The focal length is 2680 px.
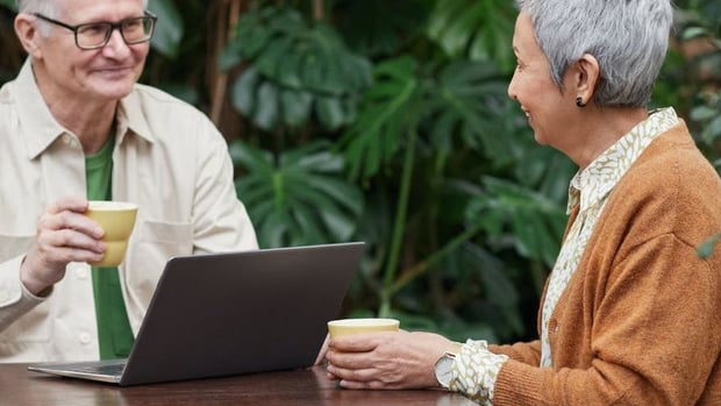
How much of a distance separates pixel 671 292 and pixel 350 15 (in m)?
4.97

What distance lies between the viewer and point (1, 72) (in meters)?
8.28

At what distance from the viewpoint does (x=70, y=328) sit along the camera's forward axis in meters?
4.43

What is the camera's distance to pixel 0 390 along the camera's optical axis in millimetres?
3484

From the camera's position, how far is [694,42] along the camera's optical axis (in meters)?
8.97

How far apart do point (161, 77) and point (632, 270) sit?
200 inches

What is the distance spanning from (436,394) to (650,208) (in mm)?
394

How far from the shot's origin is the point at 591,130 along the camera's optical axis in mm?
3490

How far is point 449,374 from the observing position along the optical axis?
133 inches

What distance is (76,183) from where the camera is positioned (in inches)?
181

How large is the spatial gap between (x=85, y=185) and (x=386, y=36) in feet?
11.2

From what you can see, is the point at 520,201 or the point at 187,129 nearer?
the point at 187,129

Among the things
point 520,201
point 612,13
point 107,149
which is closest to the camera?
point 612,13

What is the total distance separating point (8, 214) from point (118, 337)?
1.04ft

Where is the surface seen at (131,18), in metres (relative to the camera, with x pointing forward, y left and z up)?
(4.48, 0.38, 0.31)

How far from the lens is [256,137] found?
7939 mm

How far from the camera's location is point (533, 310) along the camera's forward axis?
8729 millimetres

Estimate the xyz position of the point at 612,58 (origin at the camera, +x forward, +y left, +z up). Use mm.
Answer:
(3362, -315, 181)

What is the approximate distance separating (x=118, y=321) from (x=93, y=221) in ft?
3.45

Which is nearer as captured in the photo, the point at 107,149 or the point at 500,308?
the point at 107,149

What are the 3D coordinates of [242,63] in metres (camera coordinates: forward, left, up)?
(7.66, 0.34, 0.40)

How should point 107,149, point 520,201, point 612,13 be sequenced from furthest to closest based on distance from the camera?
point 520,201, point 107,149, point 612,13

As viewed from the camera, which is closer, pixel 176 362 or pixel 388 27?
pixel 176 362
